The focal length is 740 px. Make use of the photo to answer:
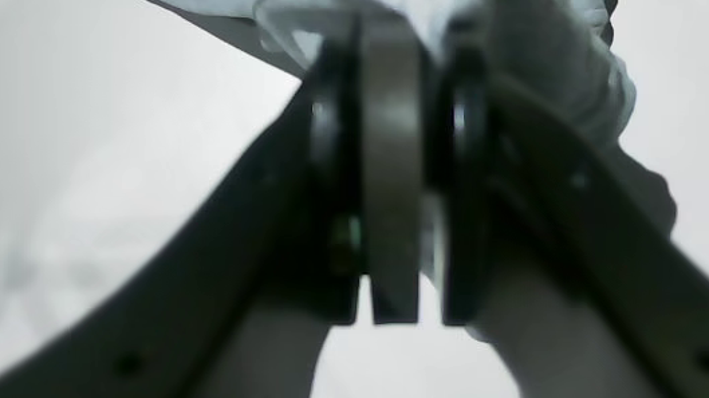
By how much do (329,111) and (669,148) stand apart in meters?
0.314

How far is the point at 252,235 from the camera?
0.078 meters

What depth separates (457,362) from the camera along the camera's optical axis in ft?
1.256

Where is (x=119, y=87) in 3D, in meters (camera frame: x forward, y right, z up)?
(0.419, -0.130, 0.064)

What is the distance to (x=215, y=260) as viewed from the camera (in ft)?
0.244

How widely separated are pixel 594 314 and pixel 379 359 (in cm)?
33.2

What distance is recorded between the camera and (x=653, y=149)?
364 millimetres

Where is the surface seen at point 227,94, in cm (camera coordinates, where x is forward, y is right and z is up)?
(40.7, -6.9, 5.8)

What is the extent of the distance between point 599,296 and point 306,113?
46 mm

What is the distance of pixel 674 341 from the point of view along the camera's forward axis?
6.0 cm

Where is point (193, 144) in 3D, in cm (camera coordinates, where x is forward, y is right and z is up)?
(41.1, -8.7, 3.1)

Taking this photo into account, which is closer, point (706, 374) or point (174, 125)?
point (706, 374)

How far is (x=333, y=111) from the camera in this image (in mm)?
95

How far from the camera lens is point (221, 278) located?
0.236 ft

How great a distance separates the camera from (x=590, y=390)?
70 millimetres

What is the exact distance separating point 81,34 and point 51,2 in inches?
1.09

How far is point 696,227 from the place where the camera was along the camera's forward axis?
36.0 centimetres

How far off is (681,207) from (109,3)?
0.331 meters

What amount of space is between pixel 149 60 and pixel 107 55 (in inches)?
1.00
